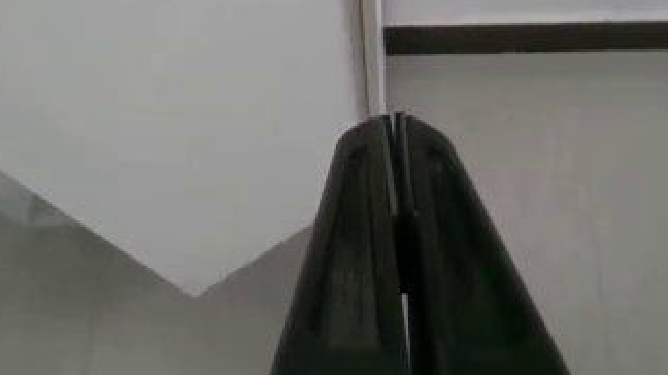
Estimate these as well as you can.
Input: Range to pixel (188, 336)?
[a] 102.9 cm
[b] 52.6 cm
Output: a
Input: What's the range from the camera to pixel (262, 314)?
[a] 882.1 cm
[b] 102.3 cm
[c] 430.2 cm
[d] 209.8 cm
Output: b
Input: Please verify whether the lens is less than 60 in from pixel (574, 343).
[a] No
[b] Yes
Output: b
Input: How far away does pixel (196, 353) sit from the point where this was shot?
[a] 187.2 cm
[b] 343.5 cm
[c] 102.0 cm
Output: c
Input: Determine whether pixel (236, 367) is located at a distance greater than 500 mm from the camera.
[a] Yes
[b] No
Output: a
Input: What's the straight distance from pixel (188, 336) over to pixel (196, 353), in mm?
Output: 28 mm
